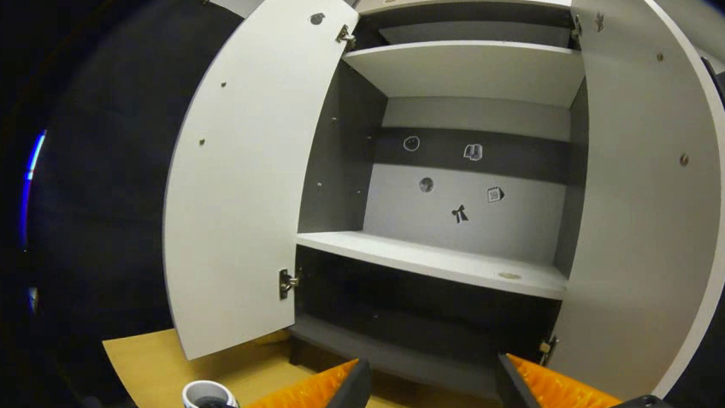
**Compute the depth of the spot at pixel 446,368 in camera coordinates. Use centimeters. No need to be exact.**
41 cm

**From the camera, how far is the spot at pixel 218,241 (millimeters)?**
365 mm

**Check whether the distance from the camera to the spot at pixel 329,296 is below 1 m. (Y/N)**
Y

